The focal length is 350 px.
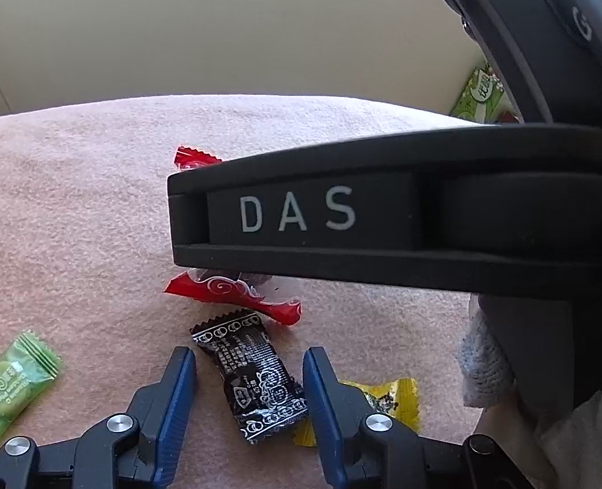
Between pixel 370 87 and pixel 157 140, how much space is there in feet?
2.128

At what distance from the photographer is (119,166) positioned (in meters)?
0.166

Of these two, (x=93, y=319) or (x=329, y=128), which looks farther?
(x=329, y=128)

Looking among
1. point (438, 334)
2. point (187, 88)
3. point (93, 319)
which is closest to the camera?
point (93, 319)

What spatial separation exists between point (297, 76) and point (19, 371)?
679mm

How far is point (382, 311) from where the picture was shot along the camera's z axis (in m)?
0.149

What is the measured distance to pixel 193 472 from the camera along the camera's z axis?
0.296ft

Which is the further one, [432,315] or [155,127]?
[155,127]

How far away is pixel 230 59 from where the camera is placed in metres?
0.564

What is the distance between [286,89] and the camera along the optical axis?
2.154 ft

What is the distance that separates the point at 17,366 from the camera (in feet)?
0.290

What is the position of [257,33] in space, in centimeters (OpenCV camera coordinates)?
(-6.4, -37.6, 54.2)

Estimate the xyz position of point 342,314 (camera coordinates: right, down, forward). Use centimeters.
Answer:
(1.7, 2.8, 14.0)

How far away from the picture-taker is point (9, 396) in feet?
0.264

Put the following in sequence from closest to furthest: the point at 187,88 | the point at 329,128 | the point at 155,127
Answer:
1. the point at 155,127
2. the point at 329,128
3. the point at 187,88

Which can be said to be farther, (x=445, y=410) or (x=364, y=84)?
(x=364, y=84)

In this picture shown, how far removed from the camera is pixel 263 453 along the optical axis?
0.100 m

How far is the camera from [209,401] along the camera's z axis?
0.105m

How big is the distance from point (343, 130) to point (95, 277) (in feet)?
0.642

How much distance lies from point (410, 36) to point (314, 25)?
22.8 cm

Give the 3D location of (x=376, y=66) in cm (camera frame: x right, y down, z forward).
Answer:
(17.3, -38.1, 67.8)

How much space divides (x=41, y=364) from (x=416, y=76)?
0.855m

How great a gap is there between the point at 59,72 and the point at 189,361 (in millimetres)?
601
